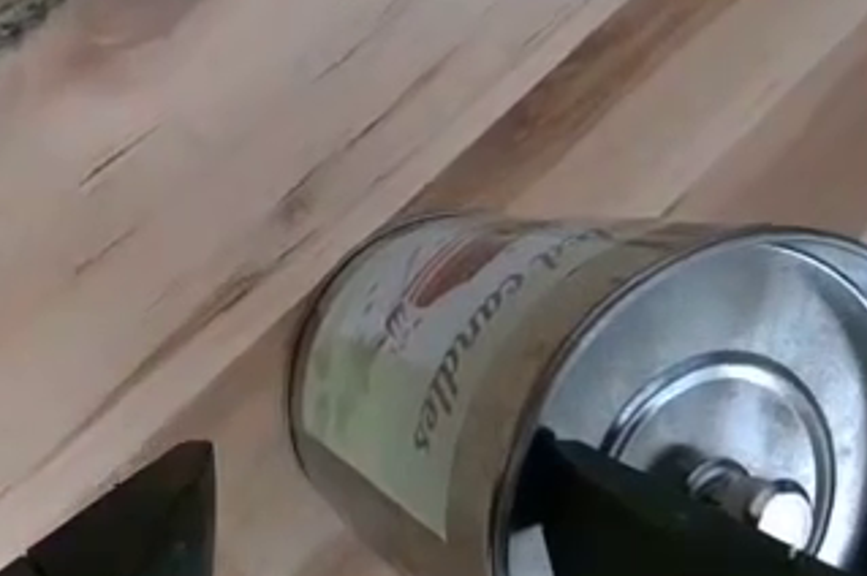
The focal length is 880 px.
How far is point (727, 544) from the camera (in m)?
0.075
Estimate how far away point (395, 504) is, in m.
0.122
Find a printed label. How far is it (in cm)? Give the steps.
Position in the image: (441, 292)
Opposite edges: (357, 467), (501, 224)
Span in pixels = sqrt((501 - 357)^2 + (467 - 224)^2) = 282 px
True span: about 4.4 cm
Depth = focal length * true span / span in pixels = 880 * 4.4 / 282 = 13.7 cm
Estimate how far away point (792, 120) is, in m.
0.195
